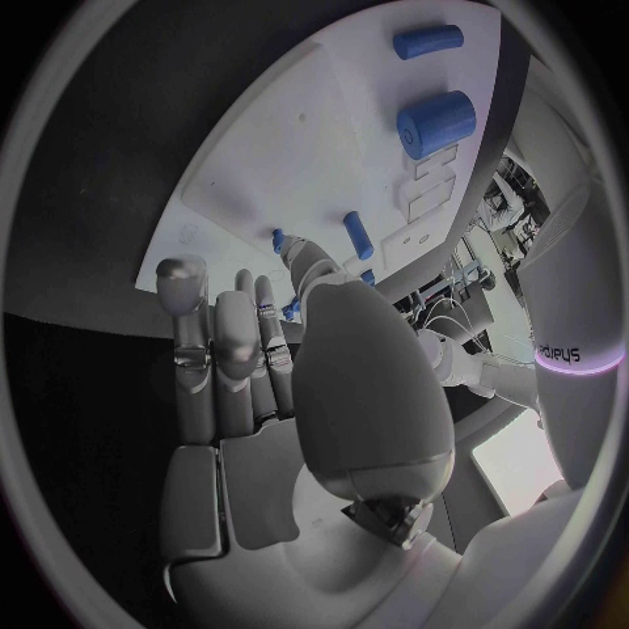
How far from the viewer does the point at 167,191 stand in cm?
9.0

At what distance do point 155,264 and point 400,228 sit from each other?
30.6 cm

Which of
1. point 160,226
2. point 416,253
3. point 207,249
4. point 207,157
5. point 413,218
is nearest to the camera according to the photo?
point 207,157

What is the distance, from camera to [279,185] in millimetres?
108

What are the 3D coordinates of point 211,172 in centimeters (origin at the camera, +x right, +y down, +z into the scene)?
(-5.7, -6.6, 8.1)

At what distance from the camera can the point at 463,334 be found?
1.119 meters

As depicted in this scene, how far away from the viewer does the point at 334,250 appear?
0.726 ft

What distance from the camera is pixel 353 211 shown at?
0.156 metres

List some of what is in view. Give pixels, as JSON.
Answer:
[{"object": "thick cylinder", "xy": [437, 125]}, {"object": "slim cylinder", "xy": [427, 41]}]

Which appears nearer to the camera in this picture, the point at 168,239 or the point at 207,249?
the point at 168,239

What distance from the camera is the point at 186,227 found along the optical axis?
114mm

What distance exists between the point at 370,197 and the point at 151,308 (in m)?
0.283

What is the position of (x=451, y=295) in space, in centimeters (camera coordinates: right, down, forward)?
(120.9, -12.4, 122.2)

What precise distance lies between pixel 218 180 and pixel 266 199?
0.037 meters

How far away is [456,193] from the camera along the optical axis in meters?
0.193

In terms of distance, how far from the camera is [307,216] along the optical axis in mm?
144

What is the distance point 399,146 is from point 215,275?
20.9 centimetres

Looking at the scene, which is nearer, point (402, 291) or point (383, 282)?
point (383, 282)
